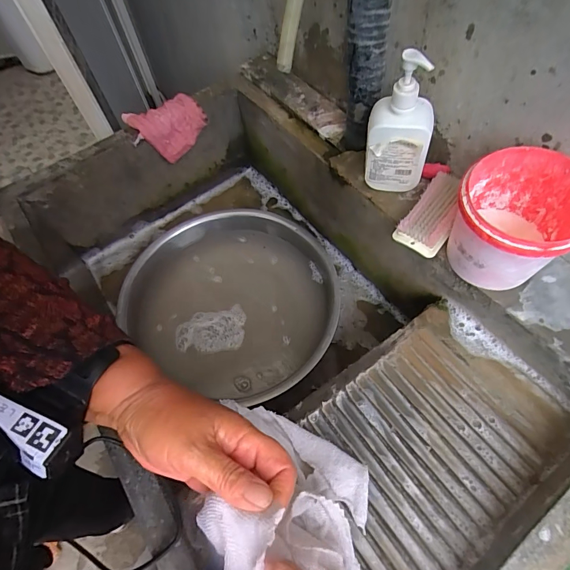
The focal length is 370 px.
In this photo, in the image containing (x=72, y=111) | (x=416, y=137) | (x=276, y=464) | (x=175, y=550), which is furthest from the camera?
(x=72, y=111)

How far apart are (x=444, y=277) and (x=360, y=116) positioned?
0.275 metres

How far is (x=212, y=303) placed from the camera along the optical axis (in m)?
0.668

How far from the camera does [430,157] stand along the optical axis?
1.851 ft

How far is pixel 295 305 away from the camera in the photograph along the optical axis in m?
0.649

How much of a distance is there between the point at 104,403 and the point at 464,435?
1.331ft

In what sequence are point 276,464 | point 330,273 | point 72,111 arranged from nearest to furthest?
1. point 276,464
2. point 330,273
3. point 72,111

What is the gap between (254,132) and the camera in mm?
785

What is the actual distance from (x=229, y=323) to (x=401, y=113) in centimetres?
41.7

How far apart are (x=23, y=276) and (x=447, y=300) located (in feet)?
1.696

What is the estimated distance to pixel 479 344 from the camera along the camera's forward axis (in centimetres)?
51.5

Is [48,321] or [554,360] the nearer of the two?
[48,321]

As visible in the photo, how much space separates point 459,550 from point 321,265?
1.445 feet

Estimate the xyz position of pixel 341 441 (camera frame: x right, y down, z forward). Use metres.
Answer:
(0.067, 0.186, 0.438)

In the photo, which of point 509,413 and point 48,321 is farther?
point 509,413

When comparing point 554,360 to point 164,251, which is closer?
point 554,360

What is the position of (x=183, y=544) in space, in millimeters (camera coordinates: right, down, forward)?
(-103, 262, 372)

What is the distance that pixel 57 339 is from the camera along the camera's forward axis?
0.853 ft

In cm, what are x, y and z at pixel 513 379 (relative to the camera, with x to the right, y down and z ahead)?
(30.1, 12.4, 48.6)

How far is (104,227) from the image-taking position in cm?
78.4

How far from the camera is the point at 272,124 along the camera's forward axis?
2.287ft

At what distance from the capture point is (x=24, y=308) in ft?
0.860

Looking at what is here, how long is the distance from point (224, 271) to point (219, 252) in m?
0.041
